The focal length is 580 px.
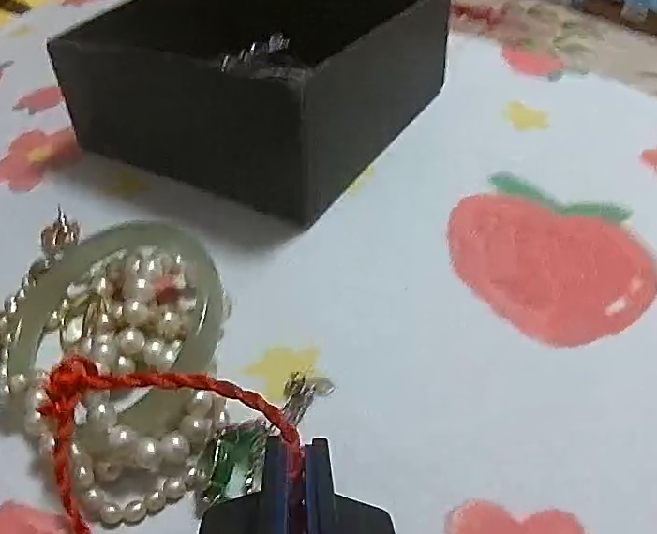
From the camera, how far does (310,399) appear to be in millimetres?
153

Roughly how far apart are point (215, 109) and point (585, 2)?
1.815 metres

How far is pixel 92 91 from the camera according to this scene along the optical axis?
213mm

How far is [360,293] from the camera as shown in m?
0.180

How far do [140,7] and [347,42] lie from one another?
10.2 cm

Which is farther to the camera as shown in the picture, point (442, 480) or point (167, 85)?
point (167, 85)

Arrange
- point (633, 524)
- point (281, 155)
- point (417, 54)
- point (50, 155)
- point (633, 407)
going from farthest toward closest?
point (50, 155), point (417, 54), point (281, 155), point (633, 407), point (633, 524)

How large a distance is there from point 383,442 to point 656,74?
114.5cm

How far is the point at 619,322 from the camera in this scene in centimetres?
16.9

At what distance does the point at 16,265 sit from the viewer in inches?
7.63

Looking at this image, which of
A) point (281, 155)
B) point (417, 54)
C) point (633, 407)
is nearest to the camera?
point (633, 407)

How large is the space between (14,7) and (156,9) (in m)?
0.559

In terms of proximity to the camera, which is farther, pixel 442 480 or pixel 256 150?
pixel 256 150

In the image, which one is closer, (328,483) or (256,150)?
(328,483)

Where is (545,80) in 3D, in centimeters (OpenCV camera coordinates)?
(11.9, -10.4, 29.0)

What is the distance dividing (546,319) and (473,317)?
0.024 meters

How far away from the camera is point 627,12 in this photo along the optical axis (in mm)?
1499

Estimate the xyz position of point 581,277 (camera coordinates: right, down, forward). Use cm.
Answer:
(8.6, 0.2, 18.4)

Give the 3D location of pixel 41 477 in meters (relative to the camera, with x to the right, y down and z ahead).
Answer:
(-0.077, 0.056, 0.134)

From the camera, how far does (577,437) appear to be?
0.141 metres

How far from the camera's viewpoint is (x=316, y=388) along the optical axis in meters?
0.155

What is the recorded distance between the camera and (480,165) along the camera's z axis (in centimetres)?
22.9
